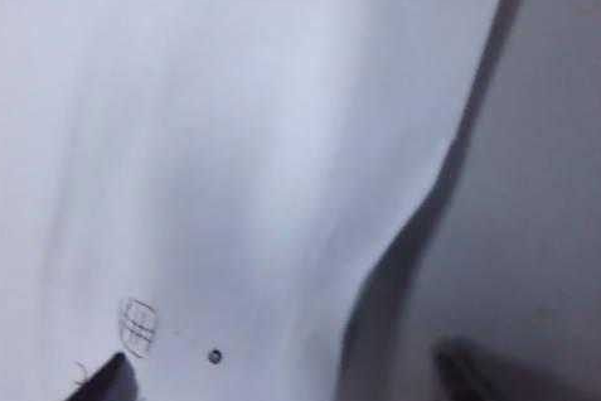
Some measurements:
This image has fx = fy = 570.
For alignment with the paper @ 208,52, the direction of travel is left.
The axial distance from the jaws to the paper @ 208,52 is 0.046 m.
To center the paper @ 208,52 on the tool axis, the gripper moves 0.018 m left and 0.035 m up.
